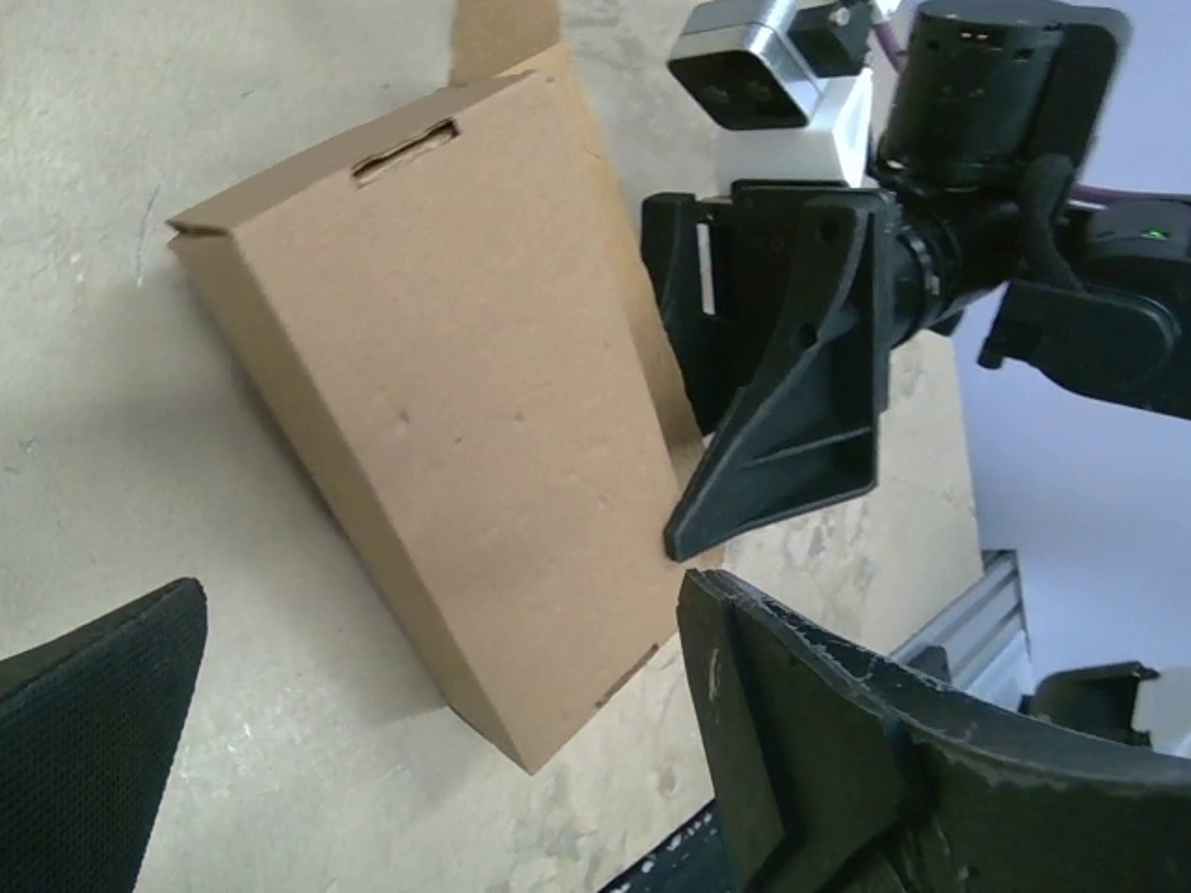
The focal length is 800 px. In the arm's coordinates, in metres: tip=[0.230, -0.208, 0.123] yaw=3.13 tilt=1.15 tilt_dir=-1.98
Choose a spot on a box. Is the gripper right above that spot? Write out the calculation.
Box: pixel (415, 268)
Spot straight below the gripper: (212, 582)
Offset right in the image ≈ 0.011 m
Offset up in the image ≈ 0.073 m
Image right, in the arm's axes = (cos(yaw), sin(yaw)) = (cos(3.13), sin(3.13)) = (-1.000, 0.012)
Image up, in the arm's axes = (-sin(yaw), cos(yaw)) = (-0.012, -1.000)
Move = offset right * image right + offset up * image up = 0.011 * (-1.000, 0.012) + 0.073 * (-0.012, -1.000) = (-0.012, -0.073) m
New position = tip + move = (0.230, -0.208) + (-0.012, -0.073) = (0.218, -0.281) m
Distance to move = sqrt((-0.012)^2 + (-0.073)^2) = 0.074 m
Lined up (within 0.02 m)? 0.074 >= 0.02, so no
